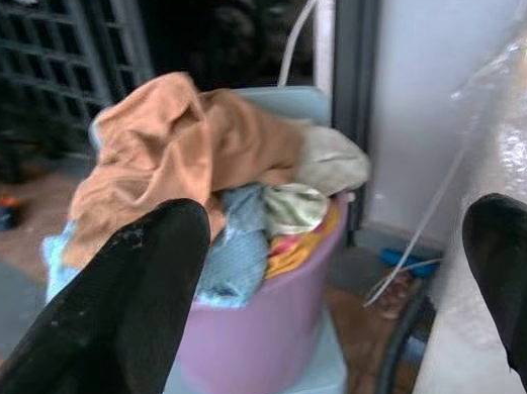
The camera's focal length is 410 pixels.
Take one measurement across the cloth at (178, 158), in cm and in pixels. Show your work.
True size ~ 23.9 cm
Endpoints: (86, 179), (300, 132)
Apparent size = sqrt((300 - 86)**2 + (179 - 132)**2) = 219 px
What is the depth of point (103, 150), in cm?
42.0
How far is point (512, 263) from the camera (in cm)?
8.1
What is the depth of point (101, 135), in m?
0.438
